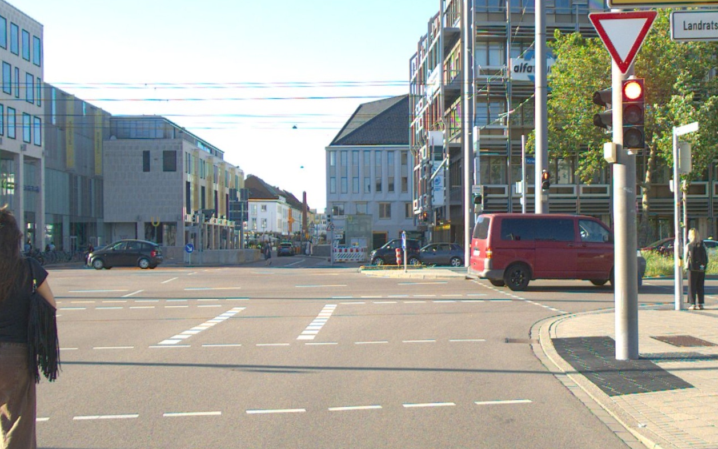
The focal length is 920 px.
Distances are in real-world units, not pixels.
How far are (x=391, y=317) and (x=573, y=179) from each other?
5220cm

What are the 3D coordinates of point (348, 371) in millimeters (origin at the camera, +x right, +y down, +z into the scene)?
(-113, 1546, 10200)

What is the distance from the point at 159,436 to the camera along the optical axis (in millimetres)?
7089

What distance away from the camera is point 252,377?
9.98 metres

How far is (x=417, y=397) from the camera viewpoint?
8638mm

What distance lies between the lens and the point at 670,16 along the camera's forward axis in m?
13.2

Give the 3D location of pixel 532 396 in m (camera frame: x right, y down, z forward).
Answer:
(1.66, 1.58, 8.74)

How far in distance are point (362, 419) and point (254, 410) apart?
40.1 inches

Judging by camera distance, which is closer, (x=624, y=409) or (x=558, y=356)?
(x=624, y=409)

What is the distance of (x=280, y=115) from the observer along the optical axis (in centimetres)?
3436

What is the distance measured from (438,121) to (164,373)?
60.4 meters

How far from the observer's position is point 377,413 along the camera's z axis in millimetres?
7937

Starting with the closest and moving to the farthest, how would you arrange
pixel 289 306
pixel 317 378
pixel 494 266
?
pixel 317 378 → pixel 289 306 → pixel 494 266

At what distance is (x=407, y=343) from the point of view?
12888mm

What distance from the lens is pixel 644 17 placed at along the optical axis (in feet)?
36.0

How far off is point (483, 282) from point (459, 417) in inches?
717

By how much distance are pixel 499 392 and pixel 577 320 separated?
7.30 metres

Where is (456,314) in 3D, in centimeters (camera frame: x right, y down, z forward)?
(186, 164, 1756)

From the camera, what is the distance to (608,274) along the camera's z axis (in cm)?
2444

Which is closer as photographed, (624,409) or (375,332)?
(624,409)

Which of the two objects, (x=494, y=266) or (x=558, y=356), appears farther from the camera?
(x=494, y=266)

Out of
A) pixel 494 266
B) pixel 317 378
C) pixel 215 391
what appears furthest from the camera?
pixel 494 266

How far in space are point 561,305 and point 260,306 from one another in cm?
639
